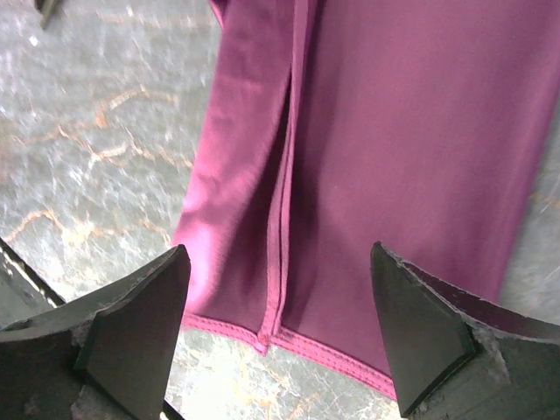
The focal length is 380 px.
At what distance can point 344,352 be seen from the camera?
0.193m

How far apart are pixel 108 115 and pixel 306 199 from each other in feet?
0.536

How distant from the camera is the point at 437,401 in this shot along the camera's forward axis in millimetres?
86

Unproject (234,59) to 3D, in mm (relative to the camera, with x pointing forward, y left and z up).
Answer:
(209, 25, 83)

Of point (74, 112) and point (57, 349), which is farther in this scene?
point (74, 112)

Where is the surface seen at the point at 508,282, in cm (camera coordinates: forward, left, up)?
(16.3, -10.0, -3.1)

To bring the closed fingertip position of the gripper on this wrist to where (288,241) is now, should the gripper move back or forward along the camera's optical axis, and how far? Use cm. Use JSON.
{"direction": "forward", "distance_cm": 4.2}

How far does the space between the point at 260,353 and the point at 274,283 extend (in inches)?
1.91

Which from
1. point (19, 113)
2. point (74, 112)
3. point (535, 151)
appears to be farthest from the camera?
point (19, 113)

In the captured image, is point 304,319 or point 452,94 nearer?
point 452,94

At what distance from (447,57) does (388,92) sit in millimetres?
30

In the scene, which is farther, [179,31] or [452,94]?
[179,31]

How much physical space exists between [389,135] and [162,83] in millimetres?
152

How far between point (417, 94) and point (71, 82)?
25.0cm

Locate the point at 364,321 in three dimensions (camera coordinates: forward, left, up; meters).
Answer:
(0.188, -0.042, -0.056)

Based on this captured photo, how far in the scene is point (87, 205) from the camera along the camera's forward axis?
0.275 m

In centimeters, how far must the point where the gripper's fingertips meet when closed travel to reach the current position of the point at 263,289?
5.4

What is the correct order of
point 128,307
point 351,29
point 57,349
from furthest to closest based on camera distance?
point 351,29 > point 128,307 > point 57,349

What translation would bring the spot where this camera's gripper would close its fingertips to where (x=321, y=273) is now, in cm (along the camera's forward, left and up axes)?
(4.9, -2.2, -1.6)

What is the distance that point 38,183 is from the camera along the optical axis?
0.984 ft

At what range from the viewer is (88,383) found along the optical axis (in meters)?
0.073

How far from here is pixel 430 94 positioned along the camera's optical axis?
0.177 meters

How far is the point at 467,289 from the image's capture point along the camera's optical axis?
6.67 inches

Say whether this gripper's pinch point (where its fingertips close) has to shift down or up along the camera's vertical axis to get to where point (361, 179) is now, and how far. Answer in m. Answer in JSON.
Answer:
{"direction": "up", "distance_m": 0.033}

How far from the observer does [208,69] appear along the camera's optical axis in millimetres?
232

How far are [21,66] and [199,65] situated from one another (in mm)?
183

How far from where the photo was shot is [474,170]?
0.169 m
